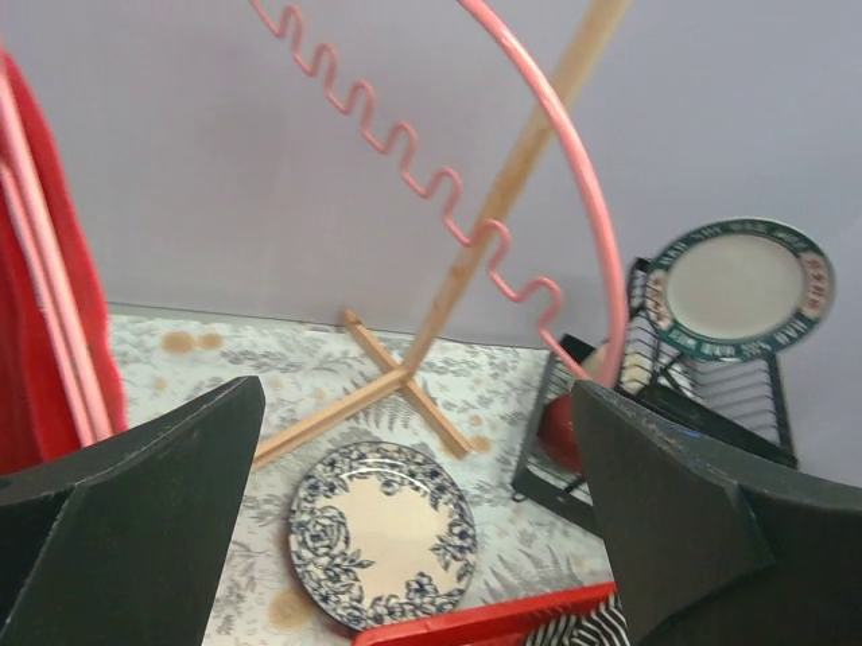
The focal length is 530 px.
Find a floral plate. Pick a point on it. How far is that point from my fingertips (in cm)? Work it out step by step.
Where the fingertips would meet: at (415, 391), depth ~ 14.9 cm
Floral plate: at (381, 532), depth ~ 60.0 cm
Ahead = object depth - fingertip depth = 60.0 - 14.9 = 45.1 cm
Right of the fingertips ~ -4.2 cm
Down from the fingertips ~ 21.5 cm
Total distance = sqrt(ahead**2 + right**2 + down**2) = sqrt(45.1**2 + (-4.2)**2 + 21.5**2) = 50.1 cm
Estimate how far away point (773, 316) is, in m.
0.637
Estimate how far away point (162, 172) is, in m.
0.582
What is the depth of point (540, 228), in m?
0.720
